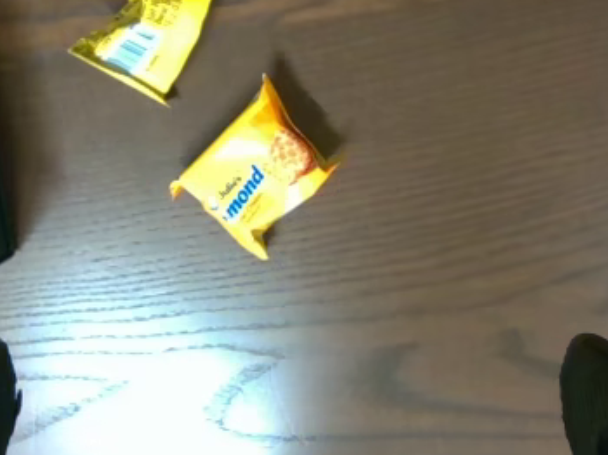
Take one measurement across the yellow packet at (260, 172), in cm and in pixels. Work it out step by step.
Physical span ≈ 5.0 cm
Edge pixels: (220, 138), (298, 204)
Span in the image = √((298 − 220)² + (204 − 138)²) = 102 px
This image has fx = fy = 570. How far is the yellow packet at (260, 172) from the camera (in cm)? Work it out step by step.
Depth = focal length × physical span ÷ span in the image = 570 × 5.0 ÷ 102 = 27.9 cm
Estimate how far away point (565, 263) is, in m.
0.304
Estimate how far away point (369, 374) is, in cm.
31.5
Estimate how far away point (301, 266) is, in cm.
30.7
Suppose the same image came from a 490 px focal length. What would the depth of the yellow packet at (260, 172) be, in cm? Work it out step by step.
Depth = focal length × physical span ÷ span in the image = 490 × 5.0 ÷ 102 = 24.0 cm
